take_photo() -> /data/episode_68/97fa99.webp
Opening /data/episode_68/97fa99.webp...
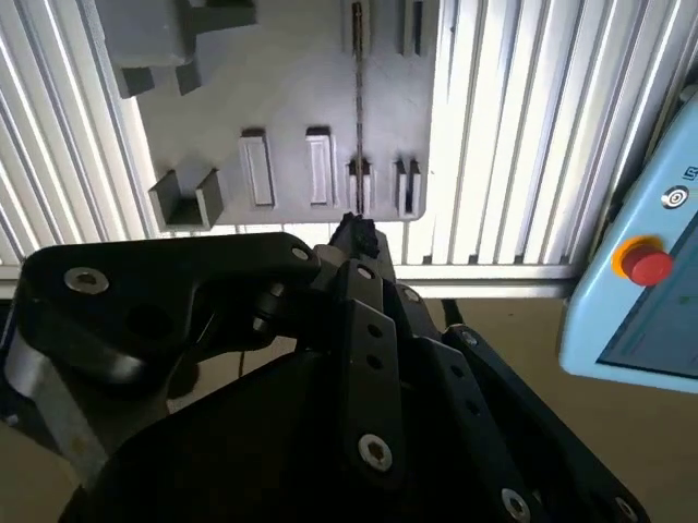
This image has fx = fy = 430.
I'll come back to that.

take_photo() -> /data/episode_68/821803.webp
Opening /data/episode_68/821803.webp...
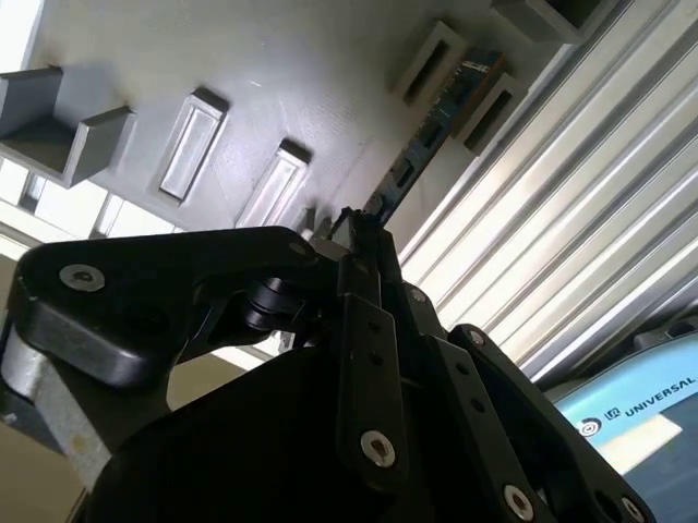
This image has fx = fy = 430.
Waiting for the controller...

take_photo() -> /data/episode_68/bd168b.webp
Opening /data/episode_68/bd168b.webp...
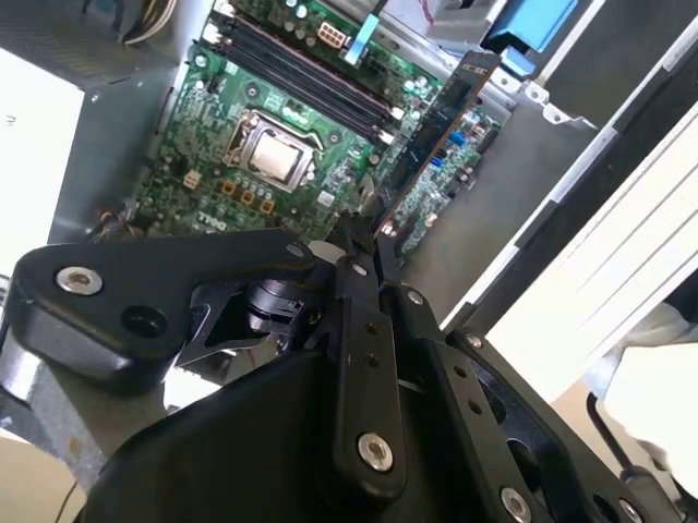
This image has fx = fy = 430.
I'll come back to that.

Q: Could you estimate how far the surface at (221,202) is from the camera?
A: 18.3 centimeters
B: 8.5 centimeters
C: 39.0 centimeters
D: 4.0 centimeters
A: C
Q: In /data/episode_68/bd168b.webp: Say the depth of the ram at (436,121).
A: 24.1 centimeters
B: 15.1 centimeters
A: B
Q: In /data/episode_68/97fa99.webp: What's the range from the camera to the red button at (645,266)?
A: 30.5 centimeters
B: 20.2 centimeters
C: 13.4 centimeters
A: A
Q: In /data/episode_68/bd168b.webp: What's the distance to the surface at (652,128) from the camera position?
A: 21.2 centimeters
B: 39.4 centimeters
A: A
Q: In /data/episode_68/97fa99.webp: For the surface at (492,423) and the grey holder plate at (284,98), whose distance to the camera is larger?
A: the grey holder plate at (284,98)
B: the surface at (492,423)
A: A
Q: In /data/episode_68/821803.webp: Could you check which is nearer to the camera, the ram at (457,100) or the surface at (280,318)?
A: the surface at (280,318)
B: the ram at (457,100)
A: A
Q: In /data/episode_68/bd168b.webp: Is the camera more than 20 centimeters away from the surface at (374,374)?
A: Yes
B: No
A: B
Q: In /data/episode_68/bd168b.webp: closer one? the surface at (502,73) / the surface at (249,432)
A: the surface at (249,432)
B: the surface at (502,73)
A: A
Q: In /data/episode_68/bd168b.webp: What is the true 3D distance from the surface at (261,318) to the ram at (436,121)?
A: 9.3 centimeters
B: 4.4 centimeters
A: A
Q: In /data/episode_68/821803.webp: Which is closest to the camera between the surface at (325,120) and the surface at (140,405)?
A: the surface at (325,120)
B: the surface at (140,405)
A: B
